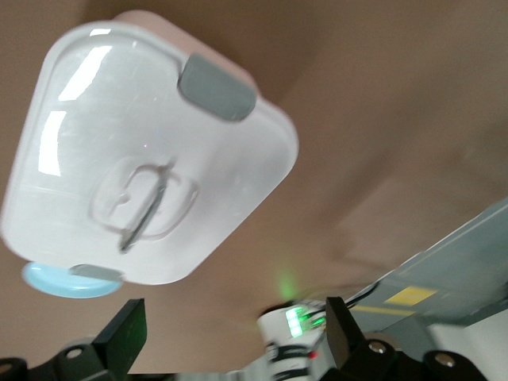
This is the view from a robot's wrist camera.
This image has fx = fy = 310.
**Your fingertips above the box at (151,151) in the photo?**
No.

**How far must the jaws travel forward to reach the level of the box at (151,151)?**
13.5 centimeters more.

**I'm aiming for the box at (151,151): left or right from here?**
Easy: left.

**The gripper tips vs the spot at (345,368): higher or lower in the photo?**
The gripper tips are higher in the photo.

